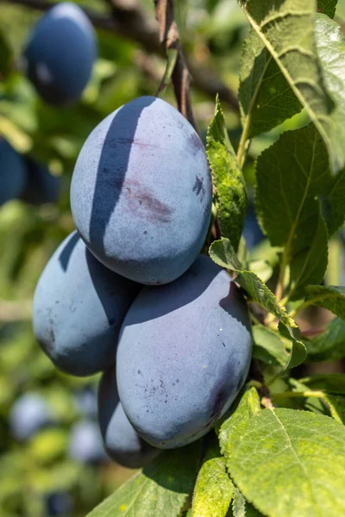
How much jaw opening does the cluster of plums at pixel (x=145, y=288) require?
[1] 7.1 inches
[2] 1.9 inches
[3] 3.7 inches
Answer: 2
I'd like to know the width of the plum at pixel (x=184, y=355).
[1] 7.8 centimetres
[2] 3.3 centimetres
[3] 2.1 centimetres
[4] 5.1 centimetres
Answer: 2
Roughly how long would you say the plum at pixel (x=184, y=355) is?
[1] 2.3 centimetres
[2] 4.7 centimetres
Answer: 2
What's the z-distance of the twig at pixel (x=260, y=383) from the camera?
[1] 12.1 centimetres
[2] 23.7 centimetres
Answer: 2
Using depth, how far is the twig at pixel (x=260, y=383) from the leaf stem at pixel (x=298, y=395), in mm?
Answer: 12 millimetres.
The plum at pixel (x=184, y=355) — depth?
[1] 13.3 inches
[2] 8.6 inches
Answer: 2
